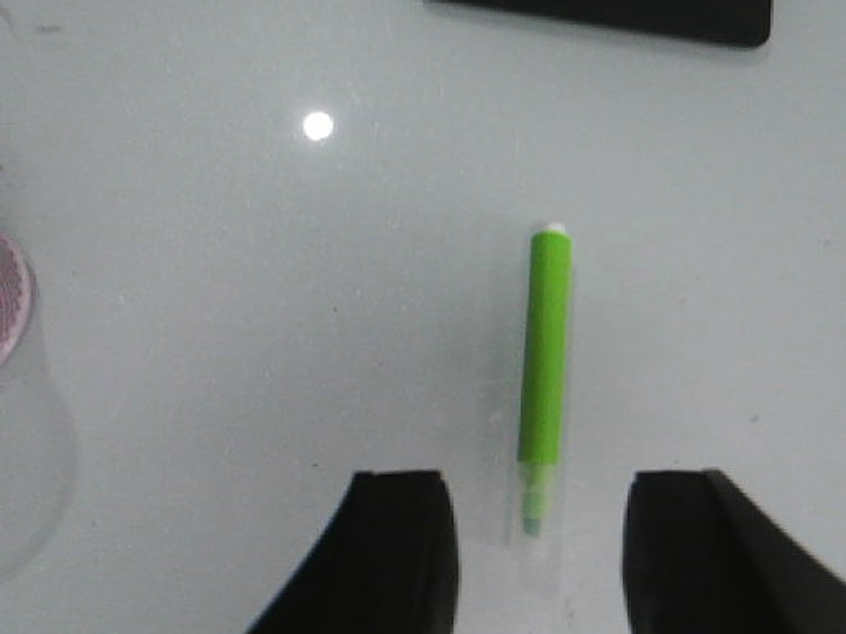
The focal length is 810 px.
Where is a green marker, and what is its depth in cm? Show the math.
Pixel: (549, 248)
Opposite edges: (534, 536), (552, 226)
Span in the image = sqrt((552 - 534)^2 + (536 - 226)^2) = 311 px
True span ≈ 12.1 cm
Distance = focal length * true span / span in the image = 810 * 12.1 / 311 = 31.5 cm
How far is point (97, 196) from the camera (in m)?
0.334
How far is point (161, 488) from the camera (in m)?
0.303
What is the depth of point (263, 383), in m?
0.316
